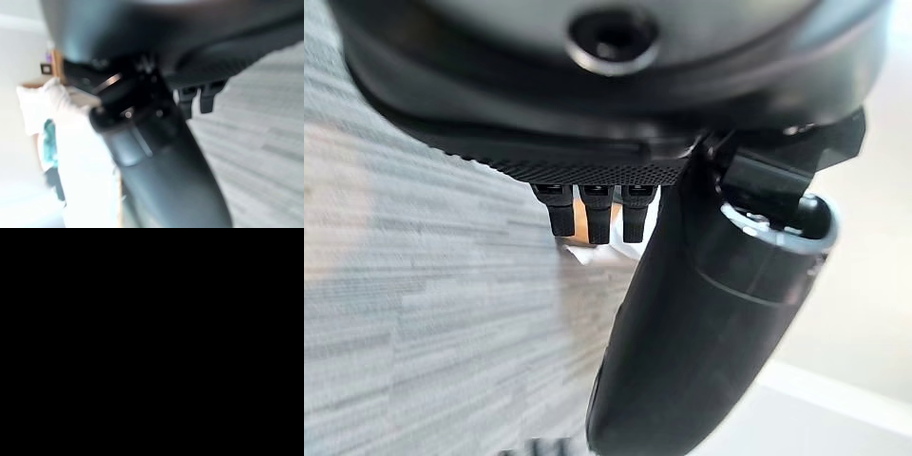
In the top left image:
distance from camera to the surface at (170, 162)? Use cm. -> It's 6.6 centimeters away.
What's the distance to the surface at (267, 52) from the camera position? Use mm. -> Close to 68 millimeters.
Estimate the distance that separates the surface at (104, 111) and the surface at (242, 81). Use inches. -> Somewhere around 27.6 inches.
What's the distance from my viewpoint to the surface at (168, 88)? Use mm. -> 70 millimeters.
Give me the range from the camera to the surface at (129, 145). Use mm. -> The surface at (129, 145) sits about 62 millimeters away.
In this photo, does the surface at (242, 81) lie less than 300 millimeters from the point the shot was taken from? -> no
